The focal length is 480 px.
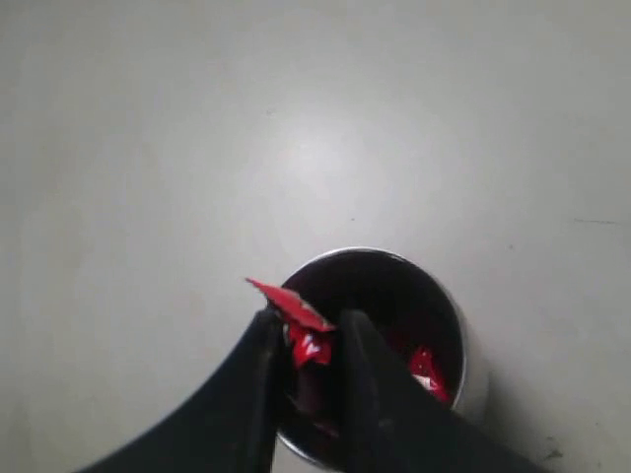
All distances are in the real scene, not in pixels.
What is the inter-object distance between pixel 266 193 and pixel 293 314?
18.0 centimetres

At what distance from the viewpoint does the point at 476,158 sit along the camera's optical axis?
0.246 metres

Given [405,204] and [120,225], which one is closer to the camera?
[405,204]

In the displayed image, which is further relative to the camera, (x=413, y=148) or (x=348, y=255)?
(x=413, y=148)

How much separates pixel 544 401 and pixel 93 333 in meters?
0.231

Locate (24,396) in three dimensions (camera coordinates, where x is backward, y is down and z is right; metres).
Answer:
(-0.273, 0.101, -0.161)

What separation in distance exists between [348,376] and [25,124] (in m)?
0.402

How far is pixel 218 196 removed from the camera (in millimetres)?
293

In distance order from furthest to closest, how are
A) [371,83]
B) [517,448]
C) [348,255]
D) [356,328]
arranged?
[371,83], [517,448], [348,255], [356,328]

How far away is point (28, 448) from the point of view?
0.256 m

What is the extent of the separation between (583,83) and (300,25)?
185 mm

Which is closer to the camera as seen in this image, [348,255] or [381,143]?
[348,255]

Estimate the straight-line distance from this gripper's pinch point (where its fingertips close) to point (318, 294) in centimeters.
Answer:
5.0

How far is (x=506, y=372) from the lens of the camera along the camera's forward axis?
0.198 m

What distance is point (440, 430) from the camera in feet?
0.227

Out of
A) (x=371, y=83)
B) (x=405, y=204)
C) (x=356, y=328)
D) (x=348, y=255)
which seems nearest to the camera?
(x=356, y=328)

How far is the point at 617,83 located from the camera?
239 mm

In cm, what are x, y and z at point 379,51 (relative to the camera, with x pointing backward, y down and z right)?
(-30.3, -10.2, 4.1)

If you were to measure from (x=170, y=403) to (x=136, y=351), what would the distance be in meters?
0.037

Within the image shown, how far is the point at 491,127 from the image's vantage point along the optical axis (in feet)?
0.824

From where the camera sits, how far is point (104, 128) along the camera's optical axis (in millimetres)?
361

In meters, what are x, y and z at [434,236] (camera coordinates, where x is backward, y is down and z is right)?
(-0.235, 0.010, 0.058)

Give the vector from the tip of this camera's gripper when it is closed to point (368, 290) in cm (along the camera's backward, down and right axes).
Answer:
(-5.5, -0.5, 2.0)

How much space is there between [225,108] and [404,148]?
0.427ft

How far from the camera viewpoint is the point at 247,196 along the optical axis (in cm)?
28.5

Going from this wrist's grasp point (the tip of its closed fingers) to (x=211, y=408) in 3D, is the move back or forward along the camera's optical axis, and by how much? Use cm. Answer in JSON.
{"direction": "back", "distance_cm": 4.6}

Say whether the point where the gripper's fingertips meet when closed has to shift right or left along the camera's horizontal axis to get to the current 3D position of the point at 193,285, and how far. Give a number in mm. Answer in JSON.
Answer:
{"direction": "left", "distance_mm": 66}
